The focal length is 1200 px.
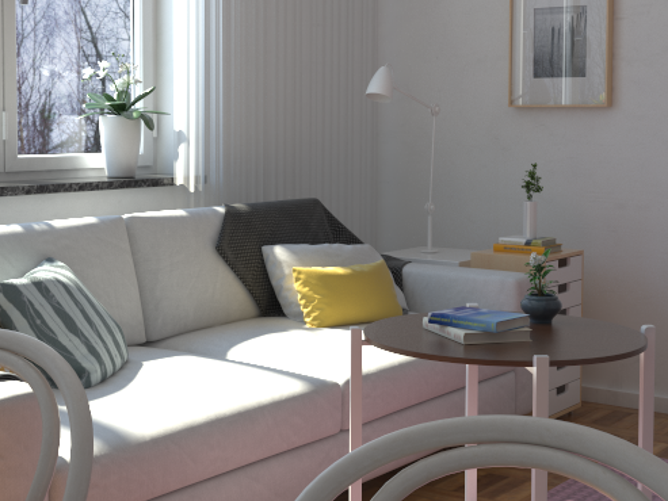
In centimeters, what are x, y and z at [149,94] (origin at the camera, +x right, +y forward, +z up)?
(-70, 454, 60)

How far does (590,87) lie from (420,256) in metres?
0.96

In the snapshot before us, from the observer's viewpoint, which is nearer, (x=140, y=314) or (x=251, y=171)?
(x=140, y=314)

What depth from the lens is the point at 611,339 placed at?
8.62ft

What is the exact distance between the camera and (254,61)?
15.0 ft

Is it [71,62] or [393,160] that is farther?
[393,160]

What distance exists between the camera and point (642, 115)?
187 inches

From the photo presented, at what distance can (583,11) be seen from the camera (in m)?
4.79

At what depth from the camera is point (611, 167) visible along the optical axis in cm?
483

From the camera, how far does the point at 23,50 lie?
13.4 feet

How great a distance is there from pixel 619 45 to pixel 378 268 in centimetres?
147

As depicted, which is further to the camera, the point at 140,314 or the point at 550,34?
the point at 550,34

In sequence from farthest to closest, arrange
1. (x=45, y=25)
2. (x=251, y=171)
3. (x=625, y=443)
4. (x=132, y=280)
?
(x=251, y=171), (x=45, y=25), (x=132, y=280), (x=625, y=443)

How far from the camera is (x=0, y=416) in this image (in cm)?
236

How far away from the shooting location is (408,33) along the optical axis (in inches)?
209

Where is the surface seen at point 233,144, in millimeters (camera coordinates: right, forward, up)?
(-380, 4528, 403)

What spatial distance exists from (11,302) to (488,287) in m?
1.84

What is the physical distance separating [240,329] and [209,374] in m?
0.67

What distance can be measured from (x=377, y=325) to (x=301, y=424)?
52 centimetres

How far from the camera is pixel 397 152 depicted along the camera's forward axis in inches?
213

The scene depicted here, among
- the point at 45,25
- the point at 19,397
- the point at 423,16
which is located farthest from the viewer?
the point at 423,16

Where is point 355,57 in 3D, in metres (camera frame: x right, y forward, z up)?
(0.09, 5.16, 0.83)

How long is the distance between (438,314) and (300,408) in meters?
0.68
